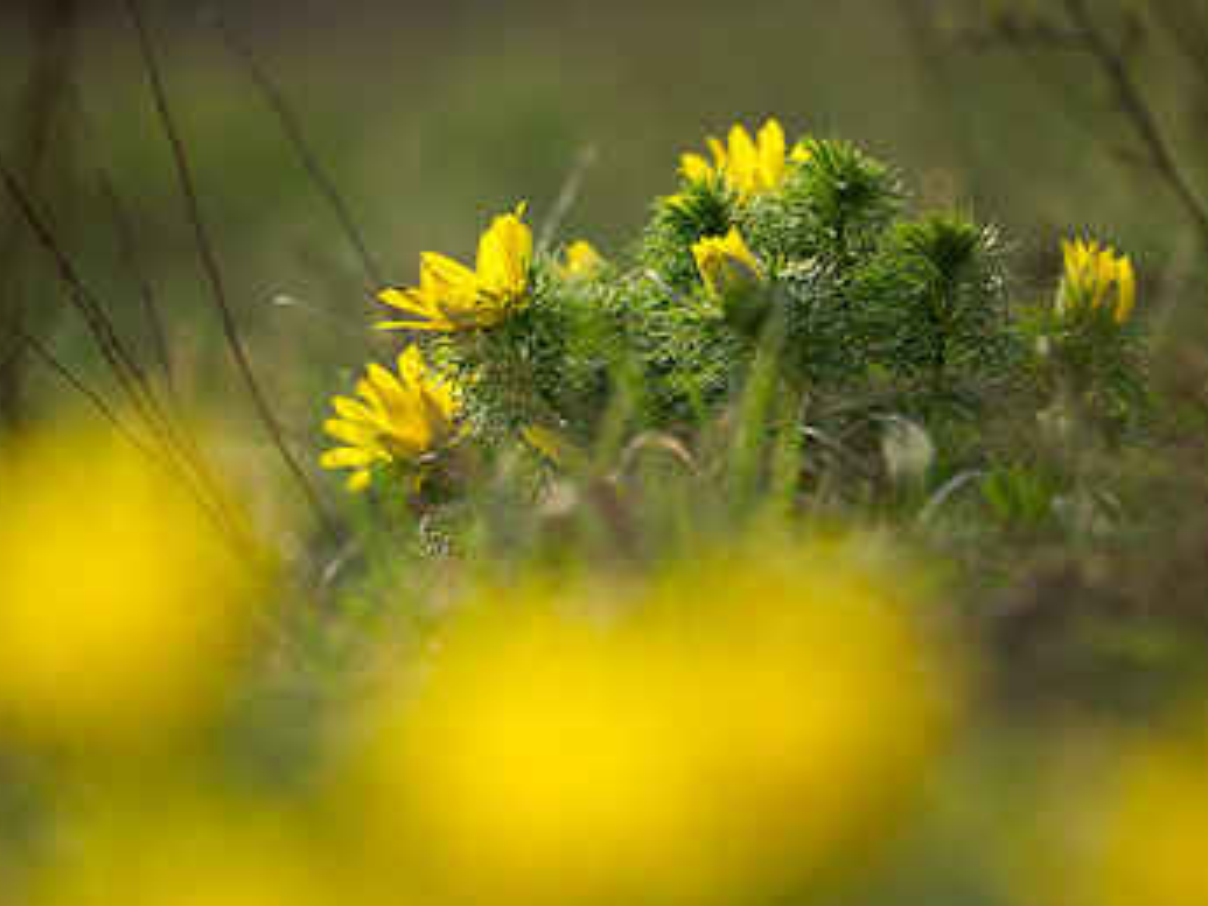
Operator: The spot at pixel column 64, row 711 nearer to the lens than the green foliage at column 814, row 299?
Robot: Yes.
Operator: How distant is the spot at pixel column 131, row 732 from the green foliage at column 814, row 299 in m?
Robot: 0.301
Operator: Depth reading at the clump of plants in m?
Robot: 0.824
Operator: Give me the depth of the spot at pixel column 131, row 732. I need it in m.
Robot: 0.672
